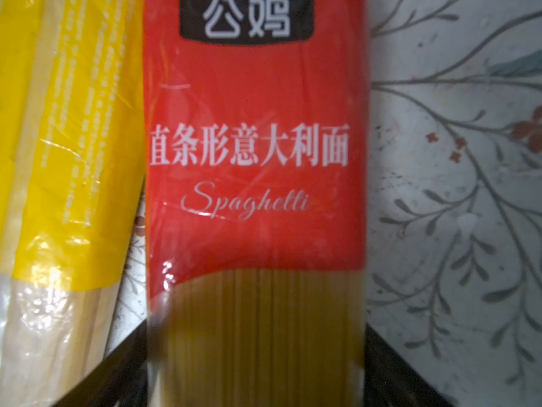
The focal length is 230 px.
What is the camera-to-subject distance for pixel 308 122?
0.214 feet

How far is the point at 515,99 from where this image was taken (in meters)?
0.087

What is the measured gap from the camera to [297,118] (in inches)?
2.56

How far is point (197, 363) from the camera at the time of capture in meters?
0.066

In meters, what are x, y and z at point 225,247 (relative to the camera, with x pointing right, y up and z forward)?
(-0.013, -0.012, 0.065)

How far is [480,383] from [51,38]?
0.660ft

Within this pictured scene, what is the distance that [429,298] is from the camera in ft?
0.307

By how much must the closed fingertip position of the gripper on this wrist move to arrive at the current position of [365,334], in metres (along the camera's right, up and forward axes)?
(0.037, 0.008, -0.016)

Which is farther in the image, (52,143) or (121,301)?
(121,301)

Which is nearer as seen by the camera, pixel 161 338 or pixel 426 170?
pixel 161 338

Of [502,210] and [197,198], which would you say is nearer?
[197,198]

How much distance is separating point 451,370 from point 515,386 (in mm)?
21

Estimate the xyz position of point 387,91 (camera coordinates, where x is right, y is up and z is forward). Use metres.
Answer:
(0.045, 0.041, 0.092)

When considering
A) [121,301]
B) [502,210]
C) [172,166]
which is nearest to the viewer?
[172,166]

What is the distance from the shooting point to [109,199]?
0.094 m

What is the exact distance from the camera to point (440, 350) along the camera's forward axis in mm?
94

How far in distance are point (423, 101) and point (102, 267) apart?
148 millimetres

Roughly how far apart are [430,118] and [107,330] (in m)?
0.172

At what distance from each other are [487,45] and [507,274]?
7.8cm

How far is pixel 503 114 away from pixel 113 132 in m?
0.149

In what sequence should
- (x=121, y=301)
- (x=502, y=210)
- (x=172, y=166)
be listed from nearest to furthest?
(x=172, y=166) < (x=502, y=210) < (x=121, y=301)

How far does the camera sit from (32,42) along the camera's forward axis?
7.8 centimetres

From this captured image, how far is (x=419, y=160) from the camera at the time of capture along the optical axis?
92mm

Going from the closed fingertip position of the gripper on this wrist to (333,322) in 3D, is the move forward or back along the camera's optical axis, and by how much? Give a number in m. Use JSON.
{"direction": "back", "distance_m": 0.027}

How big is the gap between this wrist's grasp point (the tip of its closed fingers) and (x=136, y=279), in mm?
66

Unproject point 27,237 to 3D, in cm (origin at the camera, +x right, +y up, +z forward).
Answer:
(-9.7, -1.3, 8.4)

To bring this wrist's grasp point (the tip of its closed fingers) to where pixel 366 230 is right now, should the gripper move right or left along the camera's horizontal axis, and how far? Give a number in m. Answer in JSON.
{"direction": "right", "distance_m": 0.044}
